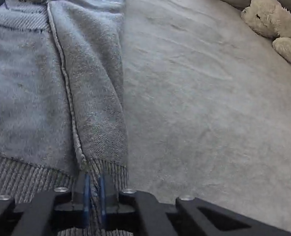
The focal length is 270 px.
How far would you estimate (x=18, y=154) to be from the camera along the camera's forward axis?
0.170 m

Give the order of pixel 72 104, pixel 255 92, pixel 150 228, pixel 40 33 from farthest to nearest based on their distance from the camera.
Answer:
1. pixel 255 92
2. pixel 40 33
3. pixel 72 104
4. pixel 150 228

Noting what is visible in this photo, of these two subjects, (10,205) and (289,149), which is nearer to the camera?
(10,205)

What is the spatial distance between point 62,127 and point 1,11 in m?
0.196

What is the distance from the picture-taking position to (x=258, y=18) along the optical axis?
615 millimetres

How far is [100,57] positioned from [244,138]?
0.186 m

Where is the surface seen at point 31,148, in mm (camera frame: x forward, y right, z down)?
(177, -81, 22)

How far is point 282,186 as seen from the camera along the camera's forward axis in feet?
0.875

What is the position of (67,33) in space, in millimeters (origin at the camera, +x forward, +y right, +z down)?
(273, -84, -94)

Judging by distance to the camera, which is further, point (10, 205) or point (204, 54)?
point (204, 54)

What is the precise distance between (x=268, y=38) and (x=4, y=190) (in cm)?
68.7

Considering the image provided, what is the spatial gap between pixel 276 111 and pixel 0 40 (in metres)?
0.388

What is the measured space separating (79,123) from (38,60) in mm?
91

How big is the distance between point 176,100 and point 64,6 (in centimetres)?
19.2

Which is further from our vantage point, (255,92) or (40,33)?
(255,92)

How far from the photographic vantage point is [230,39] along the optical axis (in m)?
0.507

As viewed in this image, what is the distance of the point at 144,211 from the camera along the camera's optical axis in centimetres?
8.4

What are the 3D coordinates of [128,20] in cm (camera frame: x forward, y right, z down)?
(38.9, -2.3, -15.0)

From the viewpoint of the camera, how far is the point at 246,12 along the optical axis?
64.7 centimetres

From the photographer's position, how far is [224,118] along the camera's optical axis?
0.308 meters

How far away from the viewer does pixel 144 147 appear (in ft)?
0.745

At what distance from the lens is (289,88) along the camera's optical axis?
1.544ft

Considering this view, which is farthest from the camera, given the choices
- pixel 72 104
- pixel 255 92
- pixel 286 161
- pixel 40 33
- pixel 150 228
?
pixel 255 92
